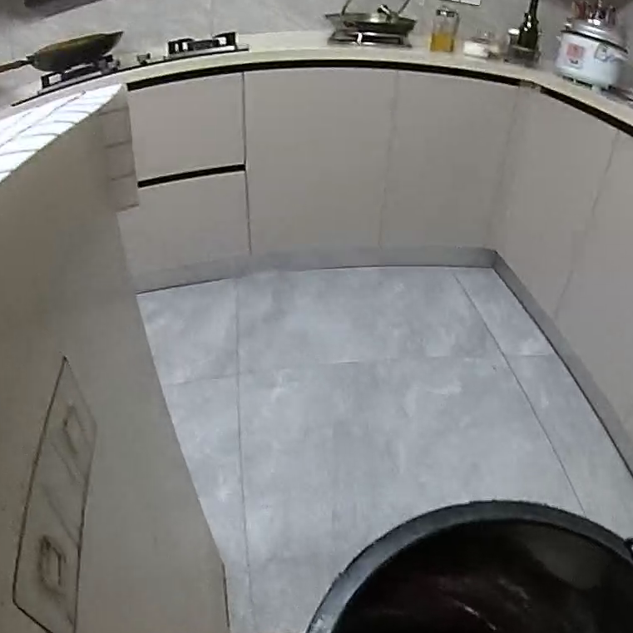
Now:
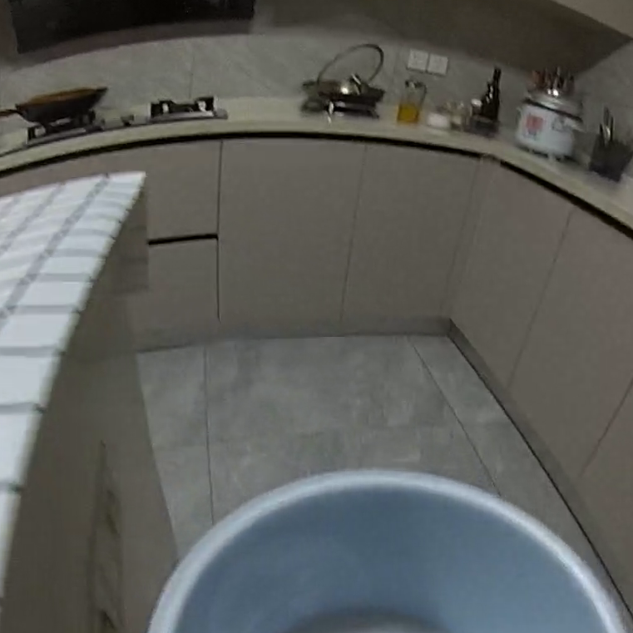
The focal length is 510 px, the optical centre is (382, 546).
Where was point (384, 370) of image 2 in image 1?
[425, 301]
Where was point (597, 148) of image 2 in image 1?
out of view
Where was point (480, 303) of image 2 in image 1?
[525, 233]
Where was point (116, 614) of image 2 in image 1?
[70, 544]
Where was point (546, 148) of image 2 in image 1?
[590, 77]
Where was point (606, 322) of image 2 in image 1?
out of view
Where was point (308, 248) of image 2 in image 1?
[341, 177]
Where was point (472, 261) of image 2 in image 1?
[515, 190]
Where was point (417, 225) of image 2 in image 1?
[456, 153]
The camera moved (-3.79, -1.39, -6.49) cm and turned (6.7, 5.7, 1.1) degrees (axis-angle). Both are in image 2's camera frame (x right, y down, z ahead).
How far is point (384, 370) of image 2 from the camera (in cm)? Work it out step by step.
In image 1: (425, 301)
Lens distortion: too large to triangulate
Estimated depth ≈ 167.4 cm
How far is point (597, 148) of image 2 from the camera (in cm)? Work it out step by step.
In image 1: out of view, so can't triangulate
Estimated depth ≈ 135.2 cm
